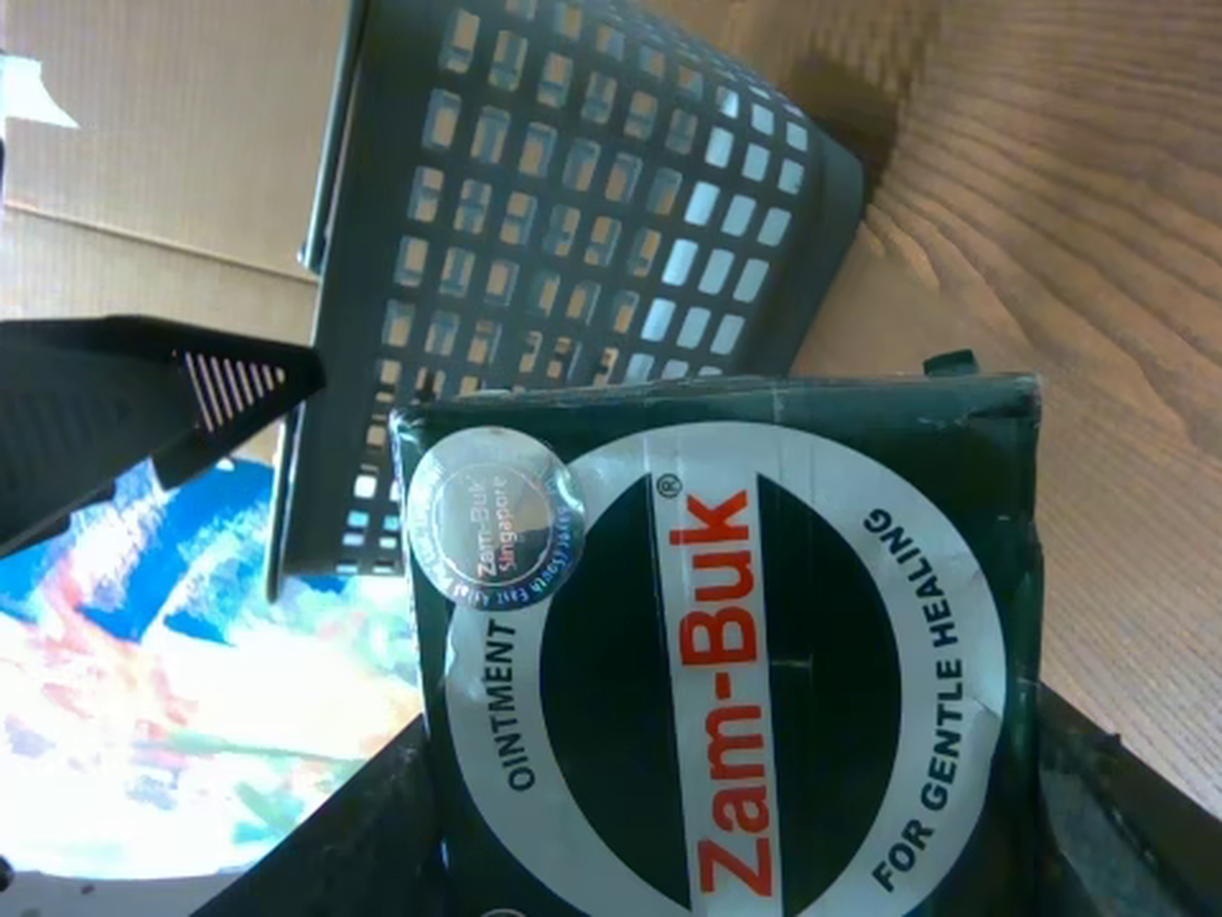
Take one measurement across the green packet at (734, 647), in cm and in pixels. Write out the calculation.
Physical size ≈ 5.8 cm
Opposite edges: (421, 651), (1037, 645)
Size in the image = √((1037 − 421)² + (651 − 645)²) = 616 px
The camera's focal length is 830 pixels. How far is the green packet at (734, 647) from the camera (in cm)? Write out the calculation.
Distance = focal length × physical size / size in the image = 830 × 5.8 / 616 = 7.8 cm
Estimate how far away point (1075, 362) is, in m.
0.305
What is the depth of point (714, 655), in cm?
7.7
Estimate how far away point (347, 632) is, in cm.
103.8
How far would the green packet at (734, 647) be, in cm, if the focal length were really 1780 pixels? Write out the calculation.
Distance = focal length × physical size / size in the image = 1780 × 5.8 / 616 = 16.8 cm
